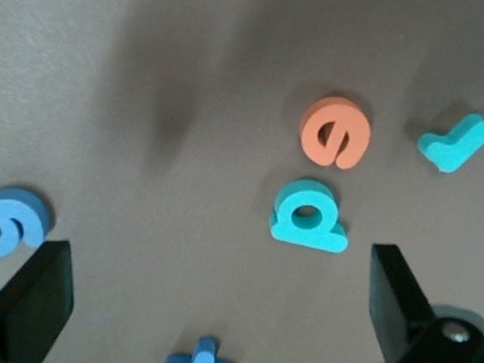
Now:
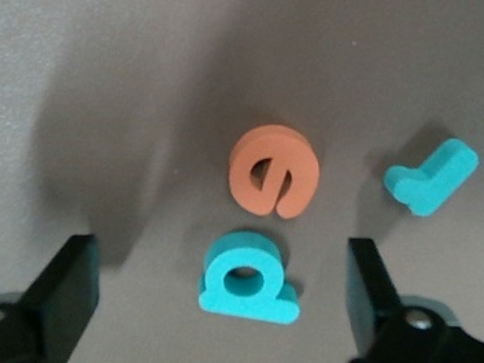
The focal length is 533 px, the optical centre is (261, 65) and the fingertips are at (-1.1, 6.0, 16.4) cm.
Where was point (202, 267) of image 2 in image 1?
[275, 205]
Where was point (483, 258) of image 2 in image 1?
out of view
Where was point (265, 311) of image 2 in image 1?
[321, 242]
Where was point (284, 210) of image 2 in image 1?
[342, 162]
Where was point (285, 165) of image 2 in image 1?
[345, 127]
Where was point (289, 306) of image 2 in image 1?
[340, 238]
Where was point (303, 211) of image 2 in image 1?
[356, 164]
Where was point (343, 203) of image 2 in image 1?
[387, 159]
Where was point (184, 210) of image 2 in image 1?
[263, 160]
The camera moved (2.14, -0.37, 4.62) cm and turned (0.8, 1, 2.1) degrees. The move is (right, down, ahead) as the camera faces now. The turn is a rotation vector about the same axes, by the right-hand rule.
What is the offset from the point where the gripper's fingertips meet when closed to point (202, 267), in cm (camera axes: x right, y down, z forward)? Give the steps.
In image 1: (275, 205)
Lens distortion: small
With the camera's turn undone = (275, 205) rotated by (-0.8, -1, -2.1) degrees = (271, 212)
Parallax in x = 271 - 202 = 69 px
Pixels from centre = 271 - 261 = 10 px
Depth = (focal length × move right - pixels from centre × move ahead) / parallax = (533 × 2.14 - 10 × 4.62) / 69 = (1140.62 - 46.2) / 69 = 1094.42 / 69 = 15.9 cm
Right of the camera = (x - centre x) × depth / focal length = (202 - 261) × 15.9 / 533 = -1.8 cm
Down from the camera = (y - centre y) × depth / focal length = (267 - 65) × 15.9 / 533 = 6.0 cm
Offset = (right, down, depth) - fingertips = (-1.8, 6.0, 15.9) - (-1.1, 6.0, 16.4) = (-0.7, 0.0, -0.5) cm
If I closed now, would that point be between the fingertips? yes
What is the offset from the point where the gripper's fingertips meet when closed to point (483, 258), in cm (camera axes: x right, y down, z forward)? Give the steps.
In image 1: out of view, so can't triangulate
Estimated depth ≈ 17.3 cm
Right of the camera = (x - centre x) × depth / focal length = (483 - 261) × 17.3 / 533 = 7.2 cm
Down from the camera = (y - centre y) × depth / focal length = (258 - 65) × 17.3 / 533 = 6.3 cm
Offset = (right, down, depth) - fingertips = (7.2, 6.3, 17.3) - (-1.1, 6.0, 16.4) = (8.3, 0.3, 0.9) cm
If I closed now, would that point be between the fingertips? no
